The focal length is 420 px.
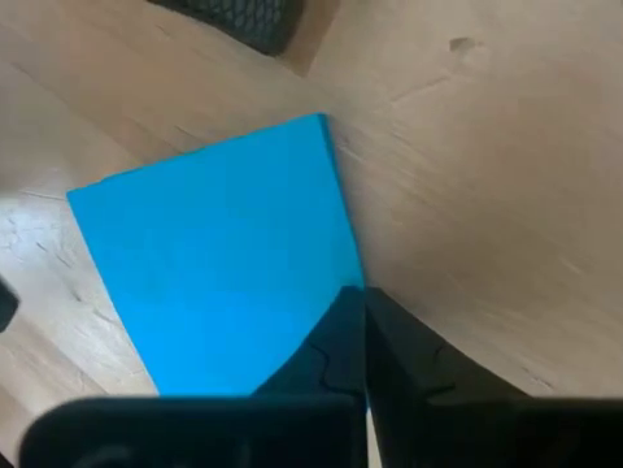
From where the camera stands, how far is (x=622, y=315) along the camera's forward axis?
0.287ft

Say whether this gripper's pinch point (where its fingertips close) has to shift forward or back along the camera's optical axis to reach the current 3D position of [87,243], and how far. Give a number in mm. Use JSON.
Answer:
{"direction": "forward", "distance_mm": 24}

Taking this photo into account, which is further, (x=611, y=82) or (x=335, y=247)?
(x=335, y=247)

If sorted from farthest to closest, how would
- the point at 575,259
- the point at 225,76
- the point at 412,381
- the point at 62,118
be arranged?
the point at 62,118 → the point at 225,76 → the point at 575,259 → the point at 412,381

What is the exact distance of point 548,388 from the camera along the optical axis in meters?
0.097

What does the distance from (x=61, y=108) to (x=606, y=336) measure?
172mm

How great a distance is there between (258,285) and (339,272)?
2.4 centimetres

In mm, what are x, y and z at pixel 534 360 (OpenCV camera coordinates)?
(53, 30, 97)

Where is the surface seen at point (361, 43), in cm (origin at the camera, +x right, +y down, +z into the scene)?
(1.2, -4.4, 9.8)

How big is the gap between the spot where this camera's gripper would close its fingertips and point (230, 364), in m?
0.048

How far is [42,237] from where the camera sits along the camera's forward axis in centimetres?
16.6

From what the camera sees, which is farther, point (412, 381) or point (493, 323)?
point (493, 323)

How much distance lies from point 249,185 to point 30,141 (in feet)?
0.326

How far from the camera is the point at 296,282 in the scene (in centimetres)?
11.3

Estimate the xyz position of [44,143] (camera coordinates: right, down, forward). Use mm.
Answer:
(-95, -32, 153)

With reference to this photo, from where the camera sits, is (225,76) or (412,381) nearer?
(412,381)

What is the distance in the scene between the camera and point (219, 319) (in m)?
0.125

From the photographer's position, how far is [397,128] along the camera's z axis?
0.099 metres

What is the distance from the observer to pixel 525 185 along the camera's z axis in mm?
90

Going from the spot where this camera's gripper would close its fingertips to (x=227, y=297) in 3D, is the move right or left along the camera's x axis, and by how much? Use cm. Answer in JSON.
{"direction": "left", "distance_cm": 3.9}

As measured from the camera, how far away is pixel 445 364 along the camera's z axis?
0.206 feet

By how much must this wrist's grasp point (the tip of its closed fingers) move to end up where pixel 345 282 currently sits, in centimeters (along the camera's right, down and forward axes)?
(-0.6, -0.6, 0.0)

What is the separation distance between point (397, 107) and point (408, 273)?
40mm

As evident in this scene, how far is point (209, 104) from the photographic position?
0.120 meters

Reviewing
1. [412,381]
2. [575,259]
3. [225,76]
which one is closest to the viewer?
[412,381]

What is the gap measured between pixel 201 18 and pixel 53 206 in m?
0.094

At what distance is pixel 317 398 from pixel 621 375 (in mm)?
89
